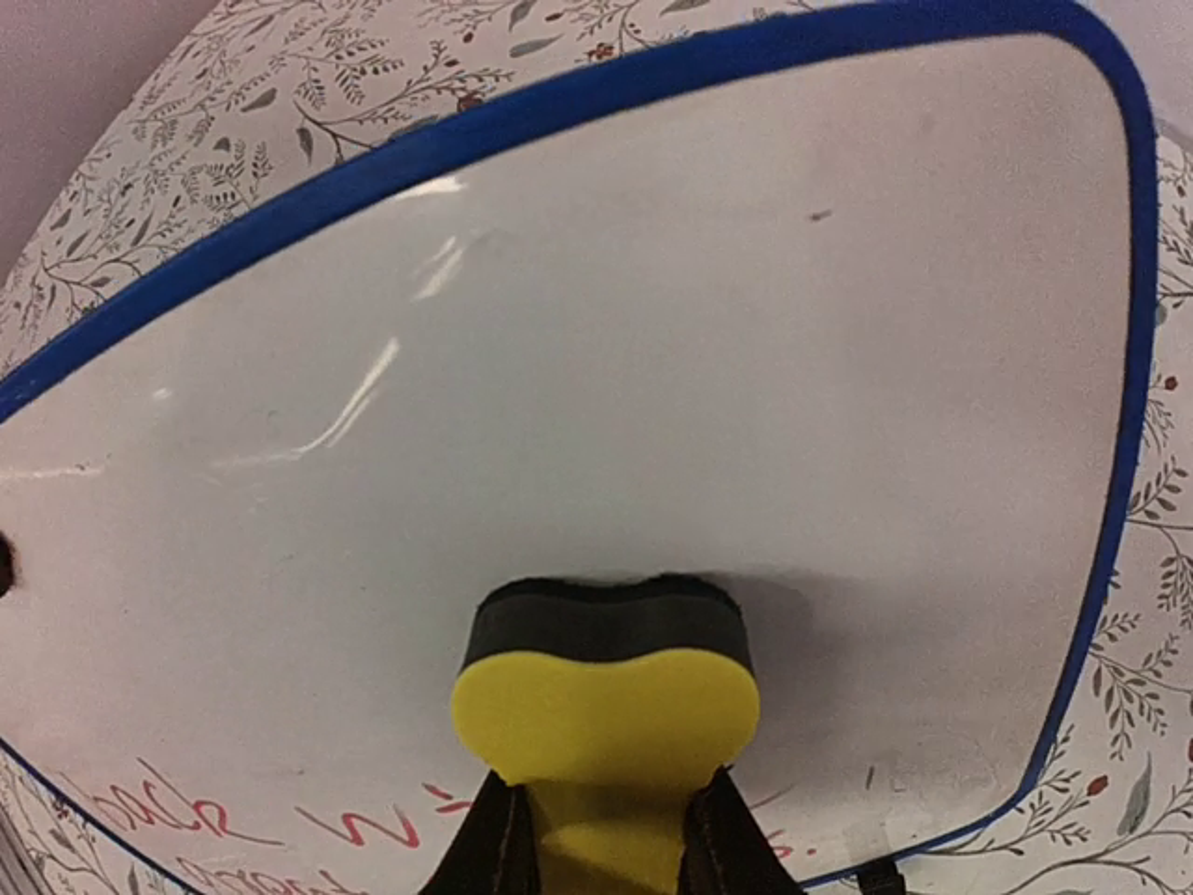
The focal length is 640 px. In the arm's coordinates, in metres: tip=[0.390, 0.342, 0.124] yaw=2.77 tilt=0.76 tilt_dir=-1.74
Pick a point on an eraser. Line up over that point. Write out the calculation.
Eraser: pixel (606, 702)
Spot straight below the gripper: (608, 770)
Gap right in the image ≈ 0.005 m
Gap up in the image ≈ 0.014 m
Image right, in the arm's axes = (cos(yaw), sin(yaw)) = (cos(2.77), sin(2.77)) = (-0.932, 0.363)
Image up, in the arm's axes = (-sin(yaw), cos(yaw)) = (-0.363, -0.932)
Move = gap right × image right + gap up × image up = 0.005 × (-0.932, 0.363) + 0.014 × (-0.363, -0.932) = (-0.010, -0.011) m
Target = tip + move = (0.390, 0.342) + (-0.010, -0.011) = (0.380, 0.331) m
Distance to move = √((-0.010)² + (-0.011)²) = 0.015 m
Lined up to begin with (within 0.02 m)? 0.015 < 0.02, so yes
